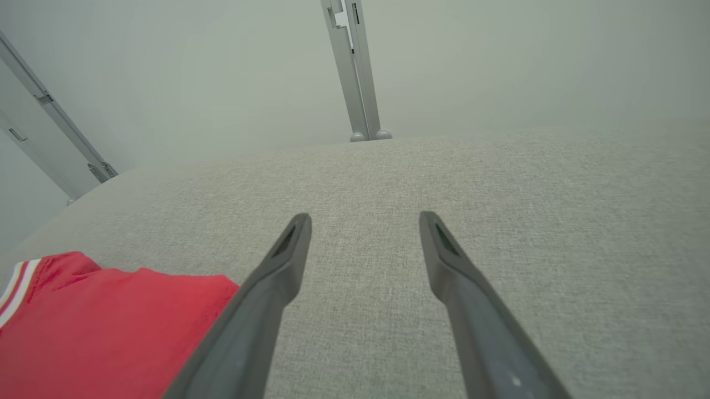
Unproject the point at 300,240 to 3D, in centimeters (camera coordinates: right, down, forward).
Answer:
(-1.8, 1.4, 9.3)

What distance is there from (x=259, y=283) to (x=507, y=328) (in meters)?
0.063

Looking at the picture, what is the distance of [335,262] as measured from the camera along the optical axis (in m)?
0.201

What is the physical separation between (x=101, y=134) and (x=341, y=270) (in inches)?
44.67

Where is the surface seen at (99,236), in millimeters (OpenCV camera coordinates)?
(-298, 42, 307)

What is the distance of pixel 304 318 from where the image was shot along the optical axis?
17.2 centimetres

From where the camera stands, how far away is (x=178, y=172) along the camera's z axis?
0.405 m

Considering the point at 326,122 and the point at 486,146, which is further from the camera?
the point at 326,122

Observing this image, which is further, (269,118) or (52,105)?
(52,105)

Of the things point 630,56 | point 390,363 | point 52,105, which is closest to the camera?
point 390,363

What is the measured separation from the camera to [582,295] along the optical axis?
0.147m

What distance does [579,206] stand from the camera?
19.5 centimetres

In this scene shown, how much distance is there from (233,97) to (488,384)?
787 mm

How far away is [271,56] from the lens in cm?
60.5

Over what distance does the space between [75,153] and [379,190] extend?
4.086 feet

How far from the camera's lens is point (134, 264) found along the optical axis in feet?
0.819

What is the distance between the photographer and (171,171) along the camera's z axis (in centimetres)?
41.8

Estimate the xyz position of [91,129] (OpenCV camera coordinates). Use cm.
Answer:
(-89.2, -24.2, 88.4)

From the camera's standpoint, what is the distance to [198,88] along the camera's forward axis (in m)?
0.703

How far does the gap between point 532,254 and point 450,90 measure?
1.578 ft

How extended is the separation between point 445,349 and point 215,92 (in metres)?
0.776

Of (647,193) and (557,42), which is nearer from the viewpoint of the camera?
(647,193)

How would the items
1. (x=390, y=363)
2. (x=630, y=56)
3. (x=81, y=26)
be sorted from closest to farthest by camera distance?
(x=390, y=363) < (x=630, y=56) < (x=81, y=26)
